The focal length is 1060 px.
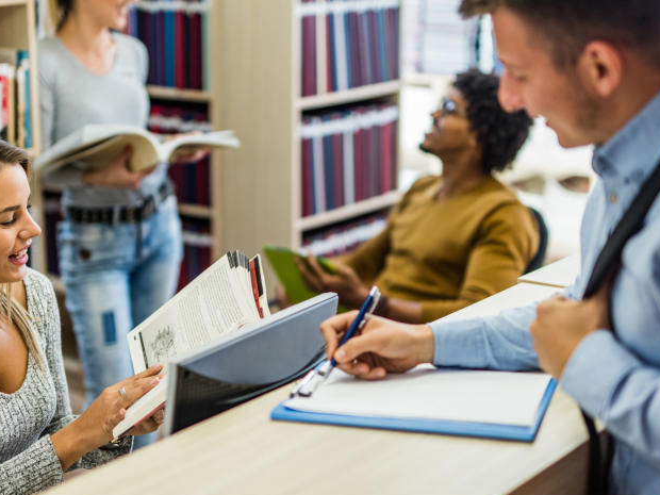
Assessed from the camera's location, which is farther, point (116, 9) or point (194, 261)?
point (194, 261)

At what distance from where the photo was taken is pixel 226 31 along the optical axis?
152 inches

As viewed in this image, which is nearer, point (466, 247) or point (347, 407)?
point (347, 407)

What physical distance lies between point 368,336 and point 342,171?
2.73 meters

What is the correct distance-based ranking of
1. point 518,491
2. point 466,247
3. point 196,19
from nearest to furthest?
point 518,491
point 466,247
point 196,19

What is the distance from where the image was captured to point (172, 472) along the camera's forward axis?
116 centimetres

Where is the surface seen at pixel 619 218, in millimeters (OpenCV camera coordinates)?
(307, -31, 1146)

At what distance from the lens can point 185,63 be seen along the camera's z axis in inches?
158

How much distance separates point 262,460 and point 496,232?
5.32ft

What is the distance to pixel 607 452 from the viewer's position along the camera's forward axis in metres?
1.27

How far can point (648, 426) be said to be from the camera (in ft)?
3.34

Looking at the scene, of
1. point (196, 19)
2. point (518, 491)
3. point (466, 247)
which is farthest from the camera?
point (196, 19)

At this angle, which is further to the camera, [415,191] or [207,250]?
[207,250]

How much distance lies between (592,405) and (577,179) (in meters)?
3.67

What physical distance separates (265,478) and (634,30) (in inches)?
23.4

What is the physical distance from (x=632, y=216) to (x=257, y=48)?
113 inches

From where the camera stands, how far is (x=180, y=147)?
309 cm

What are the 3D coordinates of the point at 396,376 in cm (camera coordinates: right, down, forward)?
(9, 17, 141)

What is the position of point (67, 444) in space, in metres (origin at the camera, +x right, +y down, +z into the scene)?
(-0.40, 0.30, 1.62)

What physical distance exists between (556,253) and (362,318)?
281 cm

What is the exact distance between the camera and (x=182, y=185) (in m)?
4.15

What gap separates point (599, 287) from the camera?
43.5 inches

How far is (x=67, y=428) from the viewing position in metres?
1.64
